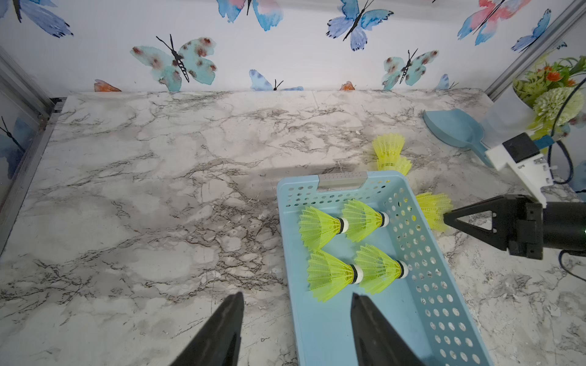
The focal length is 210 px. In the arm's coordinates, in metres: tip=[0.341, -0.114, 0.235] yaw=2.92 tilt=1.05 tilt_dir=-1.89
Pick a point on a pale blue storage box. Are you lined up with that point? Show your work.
Pale blue storage box: at (422, 304)
Where the gripper would land if lowered straight down: (270, 318)
Offset right in the image ~ 0.225 m
Offset up in the image ~ 0.017 m
Image right, in the arm's axes = (cos(yaw), sin(yaw)) = (cos(2.92), sin(2.92)) = (-0.976, 0.220)
Image up, in the arm's axes = (-sin(yaw), cos(yaw)) = (-0.220, -0.976)
Move = offset right * image right + offset up * image up = 0.225 * (-0.976, 0.220) + 0.017 * (-0.220, -0.976) = (-0.223, 0.033) m
New position = tip + move = (0.341, -0.114) + (-0.223, 0.033) = (0.118, -0.081) m
Length of the move = sqrt((-0.223)**2 + 0.033**2) = 0.225 m
Lined up (within 0.02 m)? 0.225 >= 0.02, so no
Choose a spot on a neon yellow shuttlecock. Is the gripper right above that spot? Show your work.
Neon yellow shuttlecock: at (320, 226)
Where the gripper would land if lowered straight down: (270, 318)
Offset right in the image ~ 0.066 m
Offset up in the image ~ 0.109 m
Image right, in the arm's axes = (cos(yaw), sin(yaw)) = (cos(2.92), sin(2.92)) = (-0.976, 0.220)
Image up, in the arm's axes = (-sin(yaw), cos(yaw)) = (-0.220, -0.976)
Move = offset right * image right + offset up * image up = 0.066 * (-0.976, 0.220) + 0.109 * (-0.220, -0.976) = (-0.088, -0.092) m
New position = tip + move = (0.341, -0.114) + (-0.088, -0.092) = (0.253, -0.206) m
Length of the move = sqrt((-0.088)**2 + (-0.092)**2) = 0.127 m
Lined up (within 0.02 m)? 0.127 >= 0.02, so no
